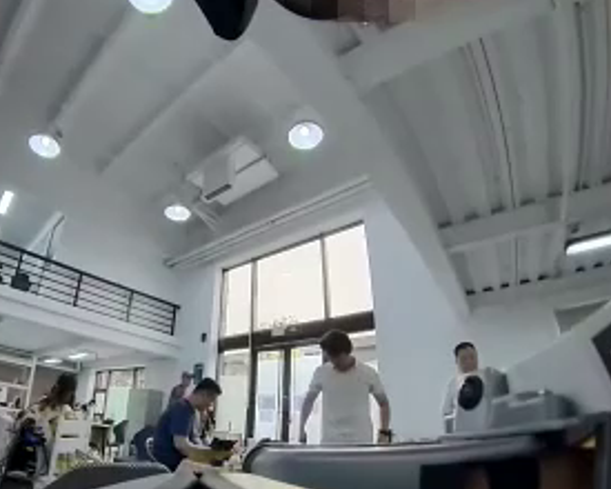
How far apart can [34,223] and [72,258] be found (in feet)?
3.22

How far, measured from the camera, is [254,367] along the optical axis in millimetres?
5611

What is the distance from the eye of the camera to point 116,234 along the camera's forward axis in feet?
19.57

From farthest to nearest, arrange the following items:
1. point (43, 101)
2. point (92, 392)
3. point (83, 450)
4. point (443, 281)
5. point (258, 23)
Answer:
point (92, 392), point (43, 101), point (443, 281), point (83, 450), point (258, 23)

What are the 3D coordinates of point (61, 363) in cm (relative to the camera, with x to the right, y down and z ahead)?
(-436.0, 209.9, 472.7)

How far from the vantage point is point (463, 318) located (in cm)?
429.0

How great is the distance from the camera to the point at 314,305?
5.62 meters

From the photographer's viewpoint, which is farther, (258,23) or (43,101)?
(43,101)

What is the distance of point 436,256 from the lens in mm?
2980

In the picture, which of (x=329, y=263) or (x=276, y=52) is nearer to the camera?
(x=276, y=52)

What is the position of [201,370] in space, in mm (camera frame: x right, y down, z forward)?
(-1899, 2385, 5872)

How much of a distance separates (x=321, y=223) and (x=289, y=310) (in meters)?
1.58

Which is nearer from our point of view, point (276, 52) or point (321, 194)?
point (276, 52)

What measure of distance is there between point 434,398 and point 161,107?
17.974 feet

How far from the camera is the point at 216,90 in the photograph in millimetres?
4586

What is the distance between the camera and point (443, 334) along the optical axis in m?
4.33

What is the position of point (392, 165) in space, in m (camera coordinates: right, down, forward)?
(0.499, -0.450, 2.032)

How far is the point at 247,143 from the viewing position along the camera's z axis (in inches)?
202.78

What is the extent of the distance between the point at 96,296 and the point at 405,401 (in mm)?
5364

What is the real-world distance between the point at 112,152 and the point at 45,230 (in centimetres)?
191.8

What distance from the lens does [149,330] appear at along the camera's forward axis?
596.9cm

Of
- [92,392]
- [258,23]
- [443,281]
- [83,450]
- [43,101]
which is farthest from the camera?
[92,392]

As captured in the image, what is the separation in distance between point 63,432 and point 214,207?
17.791 ft
